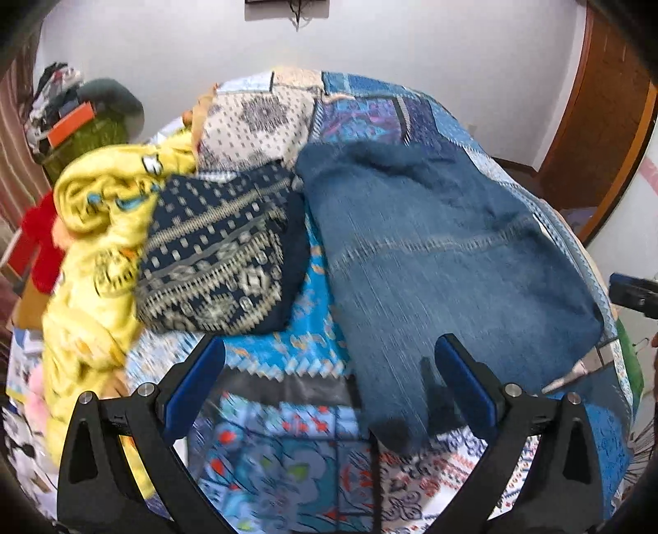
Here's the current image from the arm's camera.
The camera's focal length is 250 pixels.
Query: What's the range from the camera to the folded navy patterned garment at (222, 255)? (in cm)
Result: 26.3 centimetres
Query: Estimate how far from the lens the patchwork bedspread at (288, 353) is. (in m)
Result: 0.222 metres
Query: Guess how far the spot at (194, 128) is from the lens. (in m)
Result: 0.374 metres
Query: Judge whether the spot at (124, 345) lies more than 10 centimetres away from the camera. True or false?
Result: True
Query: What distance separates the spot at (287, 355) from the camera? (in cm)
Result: 22.1 centimetres
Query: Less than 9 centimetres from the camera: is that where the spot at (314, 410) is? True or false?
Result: False
